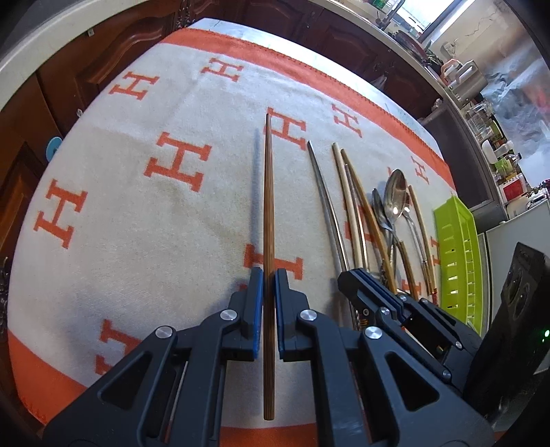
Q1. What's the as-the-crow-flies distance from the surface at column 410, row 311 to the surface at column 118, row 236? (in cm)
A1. I'd say 20.8 cm.

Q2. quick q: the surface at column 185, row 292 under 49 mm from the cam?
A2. no

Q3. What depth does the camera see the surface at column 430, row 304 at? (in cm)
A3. 11.9 cm or so.

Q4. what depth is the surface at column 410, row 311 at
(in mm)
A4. That's 114 mm.

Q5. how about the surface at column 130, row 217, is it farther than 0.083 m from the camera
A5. yes

